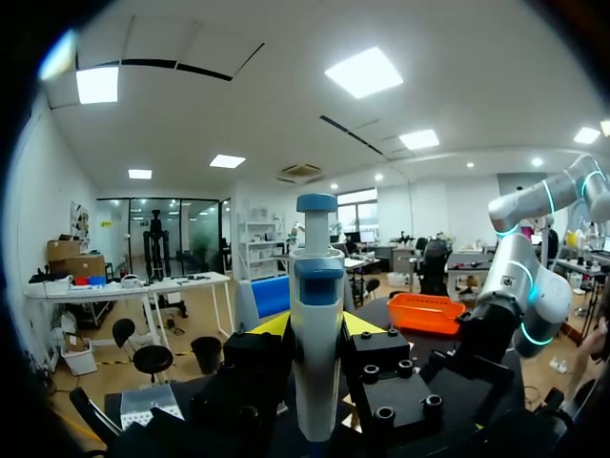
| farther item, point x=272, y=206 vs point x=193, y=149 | point x=272, y=206 |
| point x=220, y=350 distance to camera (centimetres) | 134 |
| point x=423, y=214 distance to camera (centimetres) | 477 |
